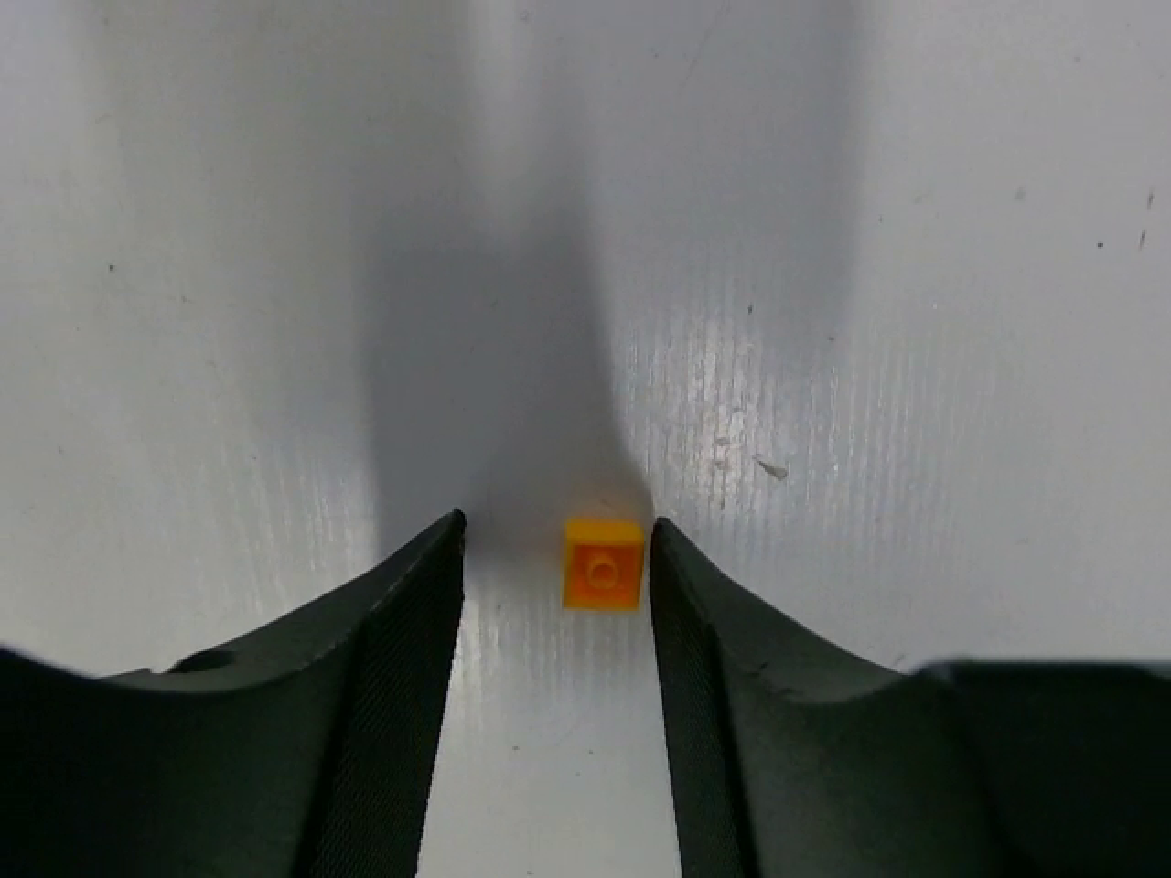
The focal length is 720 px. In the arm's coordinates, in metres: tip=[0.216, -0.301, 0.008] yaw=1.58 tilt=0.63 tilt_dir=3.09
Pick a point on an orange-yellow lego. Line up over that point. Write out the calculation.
Orange-yellow lego: pixel (604, 549)
Going straight down, the gripper lands at: (554, 524)
Offset right in the image ≈ 0.011 m
Offset up in the image ≈ -0.003 m
Image right, in the arm's axes = (cos(yaw), sin(yaw)) = (cos(1.58), sin(1.58)) = (-0.009, 1.000)
Image up, in the arm's axes = (-sin(yaw), cos(yaw)) = (-1.000, -0.009)
Move = offset right × image right + offset up × image up = 0.011 × (-0.009, 1.000) + (-0.003) × (-1.000, -0.009) = (0.003, 0.011) m
New position = tip + move = (0.216, -0.301) + (0.003, 0.011) = (0.219, -0.290) m
Distance to move = √(0.003² + 0.011²) = 0.011 m
Lined up already (within 0.02 m)? 0.011 < 0.02, so yes
